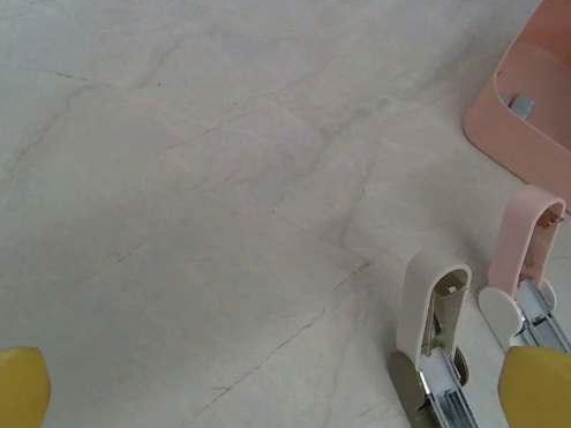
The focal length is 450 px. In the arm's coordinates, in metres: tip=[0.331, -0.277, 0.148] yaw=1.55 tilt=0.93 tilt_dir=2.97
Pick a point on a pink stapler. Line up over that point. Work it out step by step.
Pink stapler: pixel (527, 252)
Where the gripper would land: (218, 401)
Offset right in the image ≈ 0.143 m
Offset up in the image ≈ 0.064 m
Image right, in the arm's axes = (cos(yaw), sin(yaw)) = (cos(1.55), sin(1.55)) = (0.021, 1.000)
Image up, in the arm's axes = (-sin(yaw), cos(yaw)) = (-1.000, 0.021)
Move = offset right · image right + offset up · image up = 0.143 · (0.021, 1.000) + 0.064 · (-1.000, 0.021) = (-0.061, 0.144) m
New position = tip + move = (0.331, -0.277) + (-0.061, 0.144) = (0.270, -0.133) m
Length of the move = √((-0.061)² + 0.144²) = 0.156 m
Lined up before the move (within 0.02 m)? 0.156 ≥ 0.02, so no
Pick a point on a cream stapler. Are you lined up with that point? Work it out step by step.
Cream stapler: pixel (433, 321)
Where the gripper would land: (218, 401)
Offset right in the image ≈ 0.086 m
Offset up in the image ≈ 0.030 m
Image right, in the arm's axes = (cos(yaw), sin(yaw)) = (cos(1.55), sin(1.55)) = (0.021, 1.000)
Image up, in the arm's axes = (-sin(yaw), cos(yaw)) = (-1.000, 0.021)
Move = offset right · image right + offset up · image up = 0.086 · (0.021, 1.000) + 0.030 · (-1.000, 0.021) = (-0.028, 0.087) m
New position = tip + move = (0.331, -0.277) + (-0.028, 0.087) = (0.303, -0.190) m
Length of the move = √((-0.028)² + 0.087²) = 0.091 m
Lined up (within 0.02 m)? 0.091 ≥ 0.02, so no
